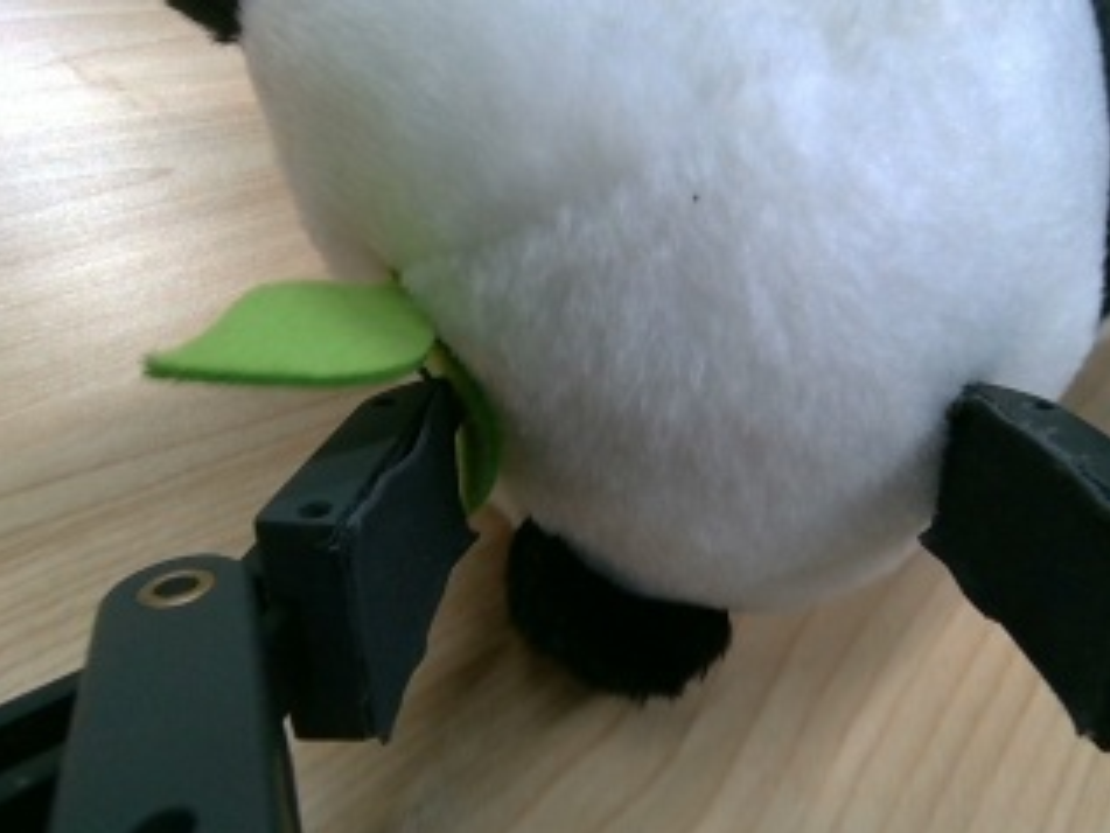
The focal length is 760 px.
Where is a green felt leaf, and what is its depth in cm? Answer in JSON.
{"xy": [292, 341], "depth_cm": 7.6}
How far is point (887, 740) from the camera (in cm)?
13.7
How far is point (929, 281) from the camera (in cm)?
9.6
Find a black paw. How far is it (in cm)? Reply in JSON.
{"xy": [618, 631], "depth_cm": 12.5}
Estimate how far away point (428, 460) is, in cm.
8.4
